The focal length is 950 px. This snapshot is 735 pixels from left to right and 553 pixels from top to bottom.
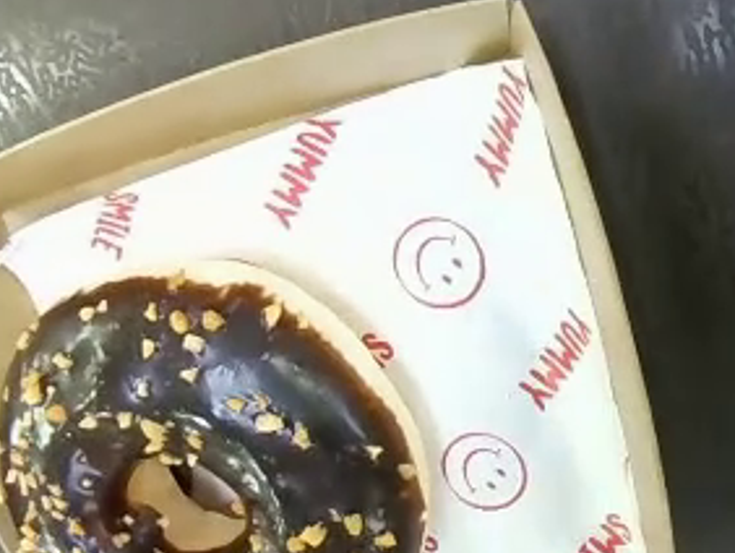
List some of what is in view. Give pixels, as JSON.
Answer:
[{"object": "dark brown serving tray", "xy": [712, 50]}, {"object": "chocolate donut", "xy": [209, 473]}]

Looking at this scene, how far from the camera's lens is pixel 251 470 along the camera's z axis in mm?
155

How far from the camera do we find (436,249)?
0.505 ft

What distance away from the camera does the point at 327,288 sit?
0.158 m

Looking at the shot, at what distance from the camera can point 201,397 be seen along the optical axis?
155mm

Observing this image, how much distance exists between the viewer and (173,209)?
0.168m

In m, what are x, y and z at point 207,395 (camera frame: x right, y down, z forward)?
(-0.027, 0.019, 0.155)

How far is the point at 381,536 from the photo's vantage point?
0.521ft

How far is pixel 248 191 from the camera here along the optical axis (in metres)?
0.161

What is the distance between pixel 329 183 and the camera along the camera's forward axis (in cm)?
15.6

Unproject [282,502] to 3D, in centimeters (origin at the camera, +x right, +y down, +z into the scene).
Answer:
(-1.5, 3.7, 15.6)
